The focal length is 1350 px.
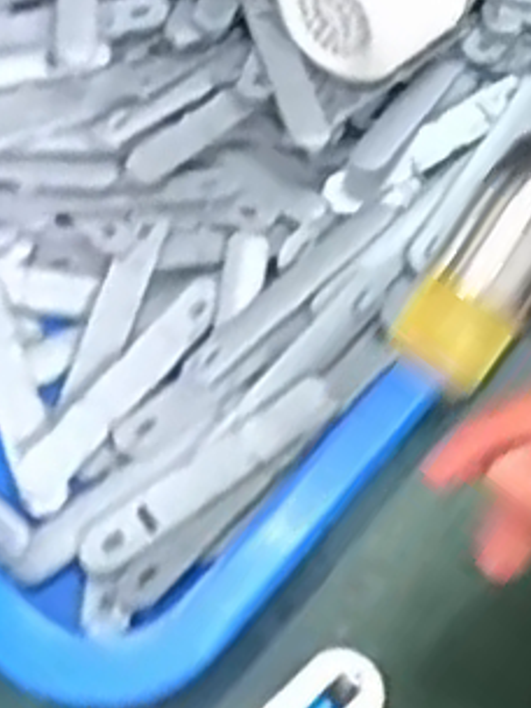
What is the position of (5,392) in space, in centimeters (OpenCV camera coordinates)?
(-8.6, 1.2, 45.6)

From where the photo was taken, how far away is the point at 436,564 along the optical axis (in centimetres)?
43.9

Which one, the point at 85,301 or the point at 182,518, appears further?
the point at 85,301

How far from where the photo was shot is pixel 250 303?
473mm

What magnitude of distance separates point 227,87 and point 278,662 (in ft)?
0.685

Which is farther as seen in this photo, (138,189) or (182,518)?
(138,189)

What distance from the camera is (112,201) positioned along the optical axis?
47.9 cm

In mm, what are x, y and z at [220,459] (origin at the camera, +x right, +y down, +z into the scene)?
(-14, 33, 435)

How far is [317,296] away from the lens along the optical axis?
0.466 meters

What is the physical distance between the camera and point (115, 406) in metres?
0.454

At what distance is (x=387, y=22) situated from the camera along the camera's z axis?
48.2 centimetres

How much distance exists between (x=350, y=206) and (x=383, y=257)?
26 millimetres

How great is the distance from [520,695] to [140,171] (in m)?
0.219

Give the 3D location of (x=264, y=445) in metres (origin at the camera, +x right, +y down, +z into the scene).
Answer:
(0.000, 0.029, 0.439)

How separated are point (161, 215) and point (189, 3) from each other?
0.303ft

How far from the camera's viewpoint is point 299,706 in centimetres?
37.9

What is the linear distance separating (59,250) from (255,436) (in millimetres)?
104

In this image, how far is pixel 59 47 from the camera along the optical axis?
501 millimetres

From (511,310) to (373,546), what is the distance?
165 mm

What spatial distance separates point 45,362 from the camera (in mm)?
468

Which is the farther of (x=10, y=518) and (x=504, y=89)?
(x=504, y=89)
